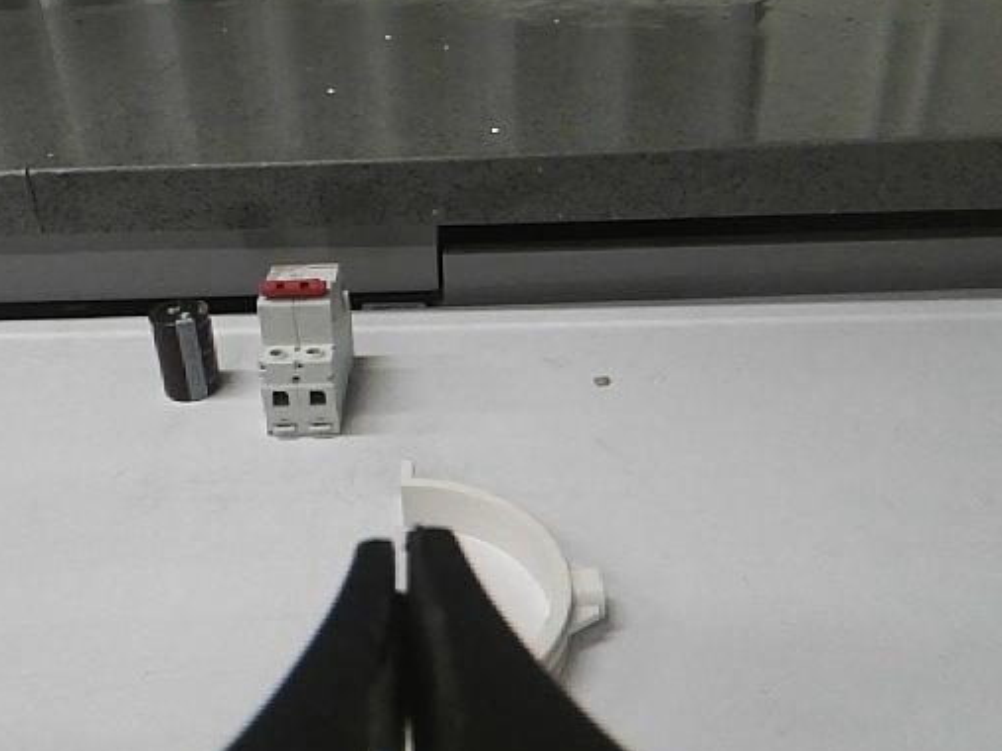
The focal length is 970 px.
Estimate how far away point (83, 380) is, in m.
0.534
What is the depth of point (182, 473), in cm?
45.2
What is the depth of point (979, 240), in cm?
54.8
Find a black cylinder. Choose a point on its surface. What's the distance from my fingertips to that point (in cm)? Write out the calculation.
Where the fingertips would meet: pixel (419, 611), depth ≈ 11.7 cm
Black cylinder: pixel (178, 323), depth ≈ 48.7 cm
Forward = object depth − fingertip depth = 48.7 − 11.7 = 37.0 cm
Right of the fingertips ≈ -11.1 cm
Down from the fingertips ≈ -4.3 cm
Straight-line distance = √(forward² + right² + down²) = √(37.0² + (-11.1)² + (-4.3)²) = 38.9 cm
